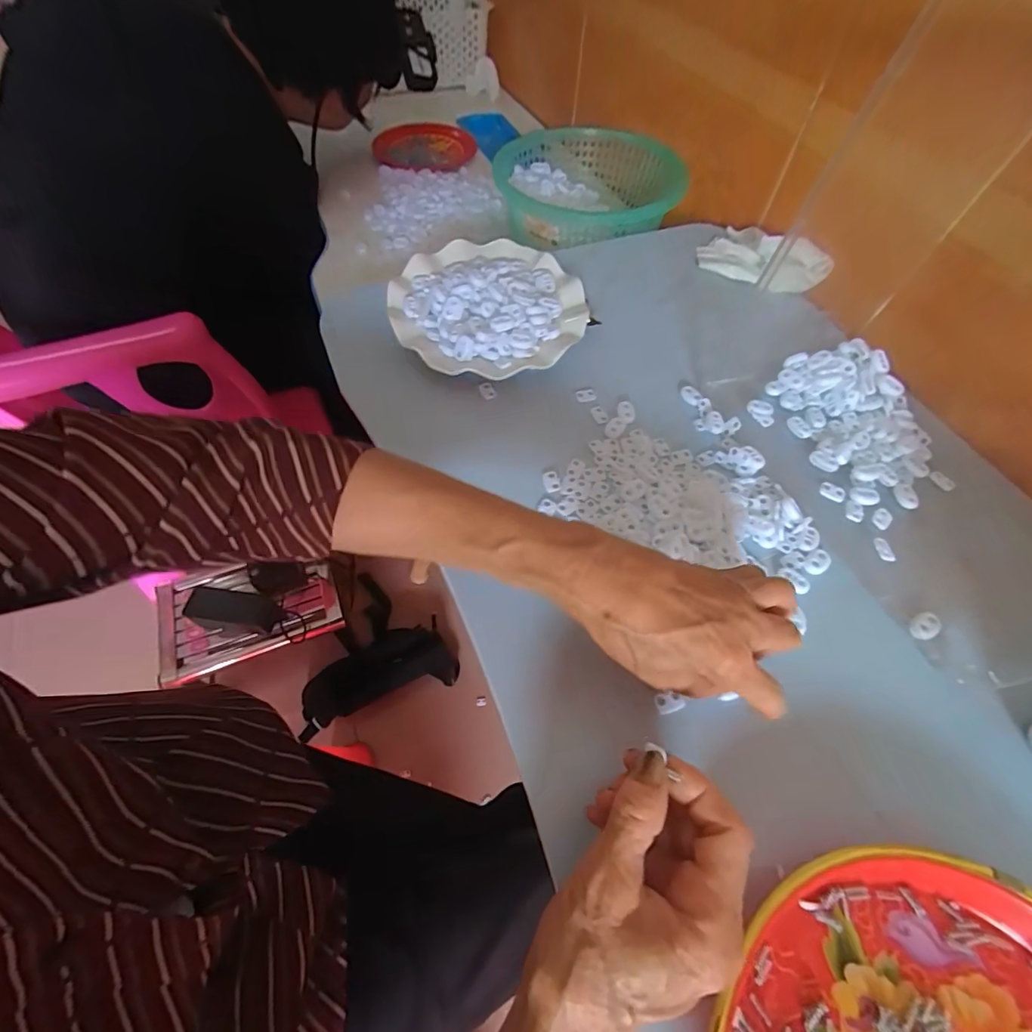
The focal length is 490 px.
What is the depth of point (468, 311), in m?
0.44
